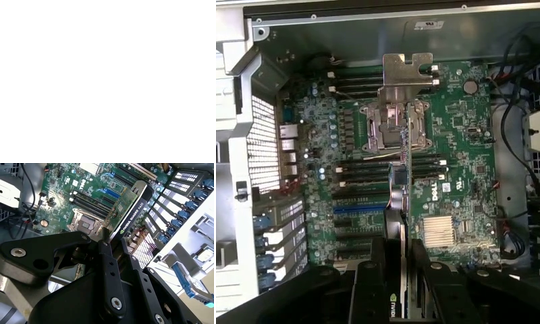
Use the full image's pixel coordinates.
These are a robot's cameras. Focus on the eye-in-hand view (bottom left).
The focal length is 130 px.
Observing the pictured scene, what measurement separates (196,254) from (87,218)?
1.306 ft

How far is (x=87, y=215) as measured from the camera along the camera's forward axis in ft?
1.236

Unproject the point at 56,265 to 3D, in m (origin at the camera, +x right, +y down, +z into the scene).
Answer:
(-0.034, 0.015, 0.089)

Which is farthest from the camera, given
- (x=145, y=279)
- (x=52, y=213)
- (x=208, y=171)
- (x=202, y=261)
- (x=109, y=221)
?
(x=202, y=261)

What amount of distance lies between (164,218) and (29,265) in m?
0.286

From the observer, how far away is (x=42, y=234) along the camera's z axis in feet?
1.352

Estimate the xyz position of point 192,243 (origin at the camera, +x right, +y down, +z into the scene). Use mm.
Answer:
(289, 0, 444)

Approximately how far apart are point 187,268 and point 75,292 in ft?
1.267

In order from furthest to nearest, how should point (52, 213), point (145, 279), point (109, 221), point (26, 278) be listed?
point (52, 213), point (109, 221), point (145, 279), point (26, 278)

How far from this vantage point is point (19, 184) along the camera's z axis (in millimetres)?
284

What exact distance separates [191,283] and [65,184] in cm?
44.8

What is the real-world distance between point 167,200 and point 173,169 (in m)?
0.083

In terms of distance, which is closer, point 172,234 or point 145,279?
point 145,279

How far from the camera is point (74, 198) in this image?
35.1 cm

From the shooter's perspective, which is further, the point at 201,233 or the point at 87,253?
the point at 201,233

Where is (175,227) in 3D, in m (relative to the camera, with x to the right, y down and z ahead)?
(0.137, -0.032, 0.263)

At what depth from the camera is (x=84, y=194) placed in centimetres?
34.9

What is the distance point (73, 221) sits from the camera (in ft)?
1.267

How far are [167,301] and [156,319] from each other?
0.105 feet

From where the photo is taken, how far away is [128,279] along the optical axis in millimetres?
101

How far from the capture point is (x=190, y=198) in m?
0.245

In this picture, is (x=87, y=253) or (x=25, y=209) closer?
(x=87, y=253)

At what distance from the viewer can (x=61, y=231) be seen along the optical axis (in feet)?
1.333
